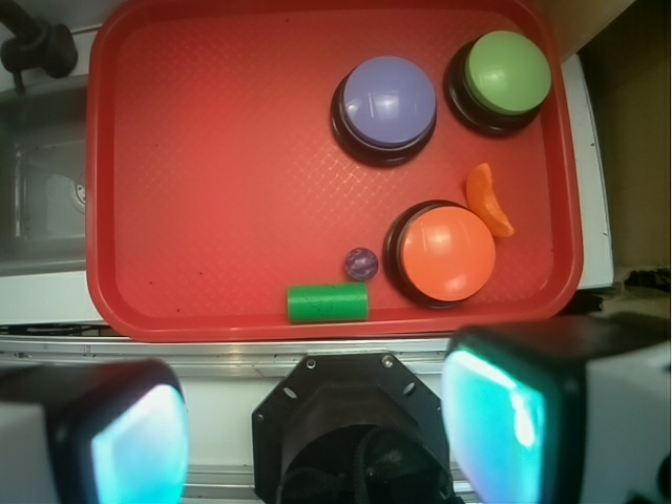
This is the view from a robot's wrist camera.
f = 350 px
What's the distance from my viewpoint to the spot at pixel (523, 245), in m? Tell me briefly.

The spot at pixel (523, 245) lies at roughly 0.311m from the camera.

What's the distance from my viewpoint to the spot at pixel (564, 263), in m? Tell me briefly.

The spot at pixel (564, 263) lies at roughly 0.299m from the camera.

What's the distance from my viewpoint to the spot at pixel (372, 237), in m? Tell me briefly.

The spot at pixel (372, 237) lies at roughly 0.313m from the camera.

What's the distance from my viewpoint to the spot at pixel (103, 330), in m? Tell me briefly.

The spot at pixel (103, 330) lies at roughly 0.316m from the camera.

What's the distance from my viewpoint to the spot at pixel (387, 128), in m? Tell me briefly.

The spot at pixel (387, 128) lies at roughly 0.284m from the camera.

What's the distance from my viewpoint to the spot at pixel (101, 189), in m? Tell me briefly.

The spot at pixel (101, 189) lies at roughly 0.305m from the camera.

